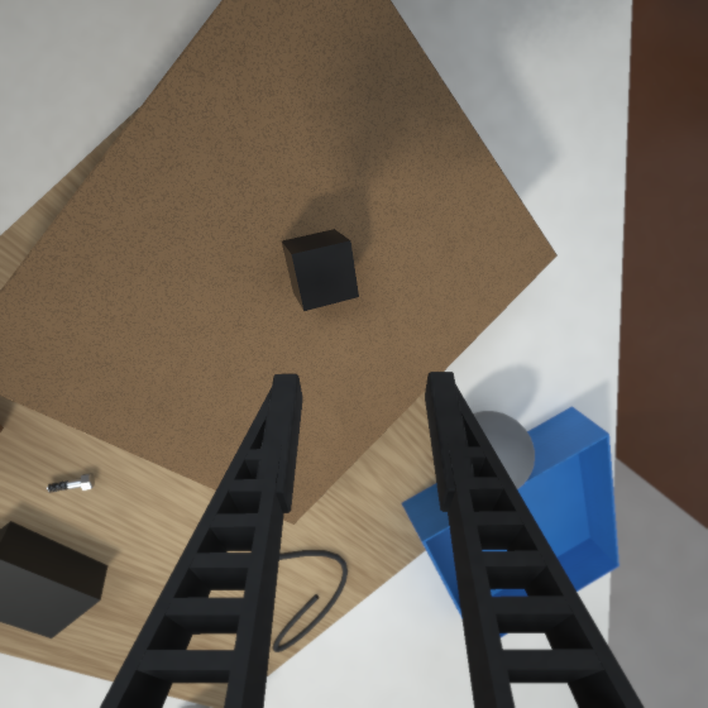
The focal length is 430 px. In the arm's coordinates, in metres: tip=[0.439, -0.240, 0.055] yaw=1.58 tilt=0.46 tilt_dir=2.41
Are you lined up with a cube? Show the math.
Cube: at (321, 268)
Where the gripper would land: (307, 298)
Offset right in the picture ≈ 0.002 m
Offset up in the picture ≈ 0.021 m
Picture right, in the arm's axes = (cos(yaw), sin(yaw)) = (cos(1.58), sin(1.58)) = (-0.009, 1.000)
Picture up, in the arm's axes = (-sin(yaw), cos(yaw)) = (-1.000, -0.009)
Move = offset right × picture right + offset up × picture up = 0.002 × (-0.009, 1.000) + 0.021 × (-1.000, -0.009) = (-0.021, 0.002) m
New position = tip + move = (0.439, -0.240) + (-0.021, 0.002) = (0.418, -0.238) m
Length of the move = √((-0.021)² + 0.002²) = 0.021 m
Lined up (within 0.02 m)? 0.021 ≥ 0.02, so no
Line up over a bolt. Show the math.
Bolt: at (73, 483)
Where the gripper would land: (307, 298)
Offset right in the picture ≈ -0.149 m
Offset up in the picture ≈ -0.128 m
Picture right, in the arm's axes = (cos(yaw), sin(yaw)) = (cos(1.58), sin(1.58)) = (-0.009, 1.000)
Picture up, in the arm's axes = (-sin(yaw), cos(yaw)) = (-1.000, -0.009)
Move = offset right × picture right + offset up × picture up = -0.149 × (-0.009, 1.000) + (-0.128) × (-1.000, -0.009) = (0.129, -0.148) m
New position = tip + move = (0.439, -0.240) + (0.129, -0.148) = (0.568, -0.388) m
Length of the move = √(0.129² + (-0.148)²) = 0.196 m
Lined up to begin with (within 0.02 m)? 0.196 ≥ 0.02, so no
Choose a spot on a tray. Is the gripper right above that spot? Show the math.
Tray: at (553, 501)
Where the gripper would land: (307, 298)
Offset right in the picture ≈ 0.262 m
Offset up in the picture ≈ -0.286 m
Picture right, in the arm's axes = (cos(yaw), sin(yaw)) = (cos(1.58), sin(1.58)) = (-0.009, 1.000)
Picture up, in the arm's axes = (-sin(yaw), cos(yaw)) = (-1.000, -0.009)
Move = offset right × picture right + offset up × picture up = 0.262 × (-0.009, 1.000) + (-0.286) × (-1.000, -0.009) = (0.284, 0.265) m
New position = tip + move = (0.439, -0.240) + (0.284, 0.265) = (0.723, 0.025) m
Length of the move = √(0.284² + 0.265²) = 0.388 m
Lined up (within 0.02 m)? 0.388 ≥ 0.02, so no
